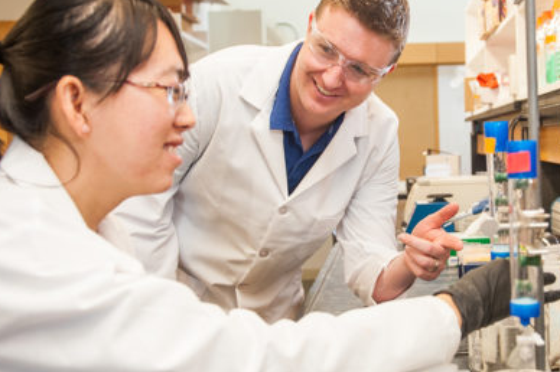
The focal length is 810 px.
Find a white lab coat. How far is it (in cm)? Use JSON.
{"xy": [254, 198], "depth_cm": 144.4}
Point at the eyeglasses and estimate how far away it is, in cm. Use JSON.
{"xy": [342, 61], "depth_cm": 128.1}
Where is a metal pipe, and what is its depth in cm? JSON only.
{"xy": [531, 94], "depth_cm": 103.8}
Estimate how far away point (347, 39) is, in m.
1.267
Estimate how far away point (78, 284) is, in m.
0.758
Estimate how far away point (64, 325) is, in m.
0.758
